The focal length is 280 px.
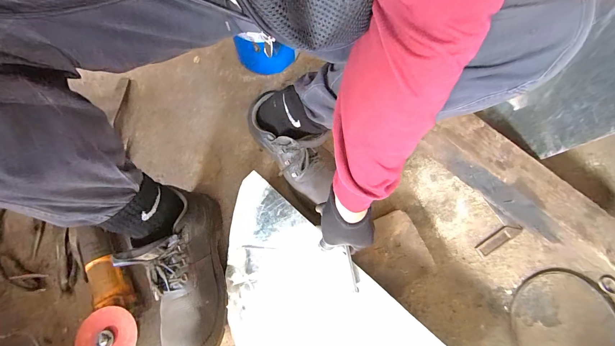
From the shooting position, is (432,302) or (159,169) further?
(159,169)

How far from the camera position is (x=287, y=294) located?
0.522 m

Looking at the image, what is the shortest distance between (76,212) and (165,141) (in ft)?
1.090

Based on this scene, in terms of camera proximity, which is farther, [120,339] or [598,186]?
[598,186]

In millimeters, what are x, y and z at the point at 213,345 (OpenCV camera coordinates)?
(-148, 271, 447)

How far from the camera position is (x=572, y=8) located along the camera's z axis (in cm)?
26.2

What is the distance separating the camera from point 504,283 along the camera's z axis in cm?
58.1

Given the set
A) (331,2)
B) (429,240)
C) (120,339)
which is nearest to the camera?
(331,2)

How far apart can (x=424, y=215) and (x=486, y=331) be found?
9.60 inches

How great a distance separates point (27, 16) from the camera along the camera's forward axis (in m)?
0.249

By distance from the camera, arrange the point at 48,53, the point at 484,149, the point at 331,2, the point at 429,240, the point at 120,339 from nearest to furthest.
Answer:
the point at 331,2
the point at 48,53
the point at 120,339
the point at 484,149
the point at 429,240

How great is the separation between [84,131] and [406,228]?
53.8 cm

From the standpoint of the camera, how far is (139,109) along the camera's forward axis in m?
0.685

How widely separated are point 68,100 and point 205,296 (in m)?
0.334

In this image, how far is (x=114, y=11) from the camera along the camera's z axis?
30.1 centimetres

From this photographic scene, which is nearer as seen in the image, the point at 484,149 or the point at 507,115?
the point at 484,149

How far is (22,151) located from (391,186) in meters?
0.397

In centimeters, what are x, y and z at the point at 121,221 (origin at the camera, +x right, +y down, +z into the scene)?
(-26.7, 6.9, 40.6)

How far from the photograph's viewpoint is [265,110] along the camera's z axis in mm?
542

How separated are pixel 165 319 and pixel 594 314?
78.8 cm

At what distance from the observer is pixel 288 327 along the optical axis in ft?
1.654

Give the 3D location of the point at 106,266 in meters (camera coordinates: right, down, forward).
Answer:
(-0.366, 0.171, 0.517)

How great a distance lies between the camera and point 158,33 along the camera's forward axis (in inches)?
14.28
